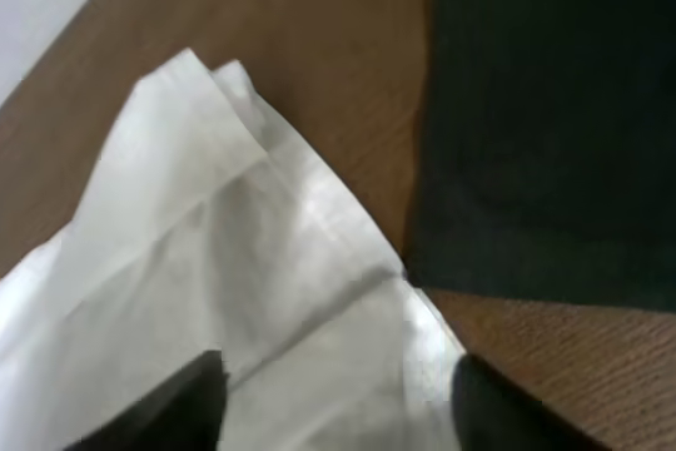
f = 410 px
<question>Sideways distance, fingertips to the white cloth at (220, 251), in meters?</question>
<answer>0.057 to the left</answer>
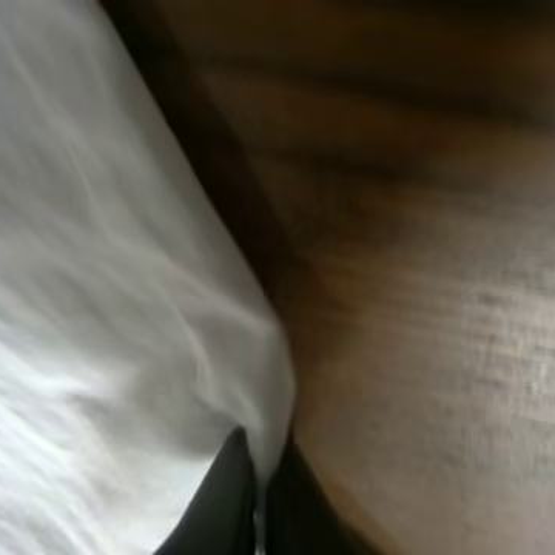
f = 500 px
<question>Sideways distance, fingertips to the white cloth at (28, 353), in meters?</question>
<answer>0.046 to the left</answer>
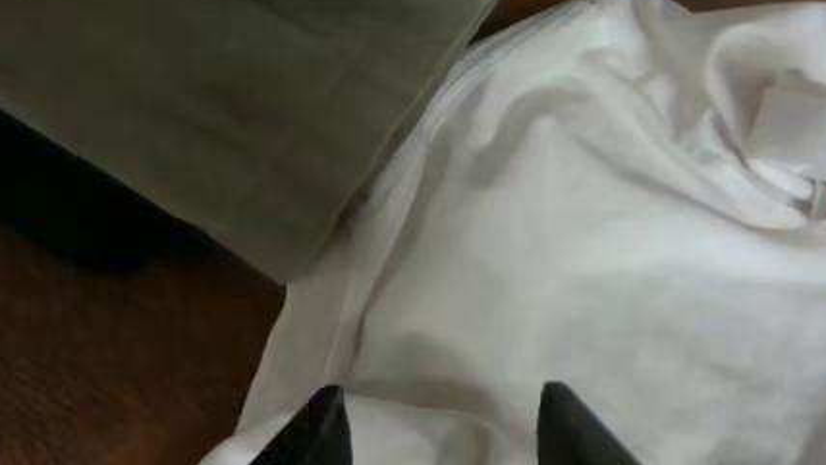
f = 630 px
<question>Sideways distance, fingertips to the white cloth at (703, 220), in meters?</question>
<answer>0.082 to the right</answer>
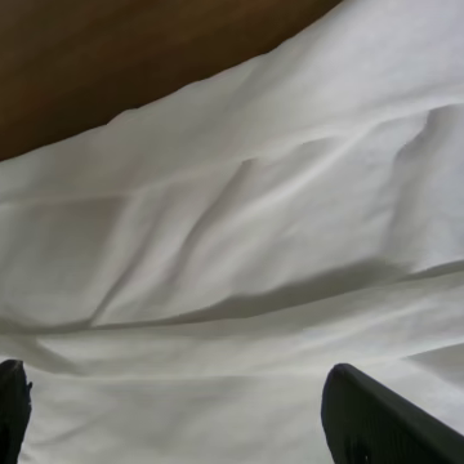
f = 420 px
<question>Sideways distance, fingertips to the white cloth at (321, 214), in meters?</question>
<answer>0.078 to the right</answer>
